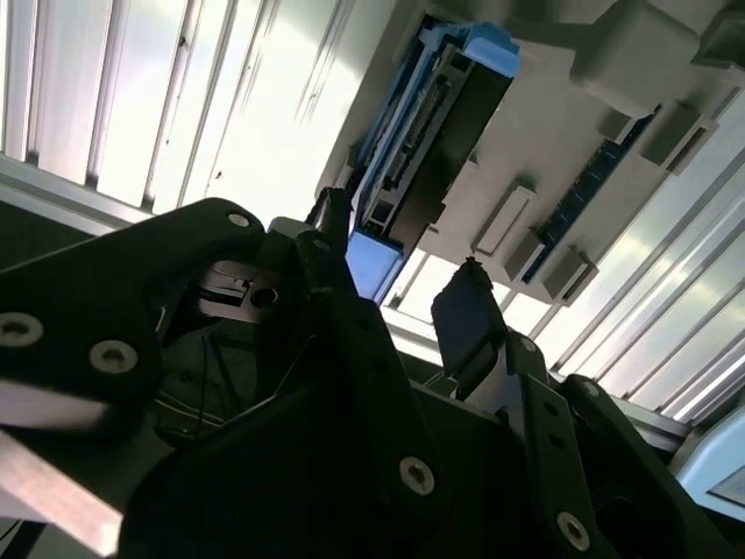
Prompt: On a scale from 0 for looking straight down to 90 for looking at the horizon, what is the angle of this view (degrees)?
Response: about 31 deg

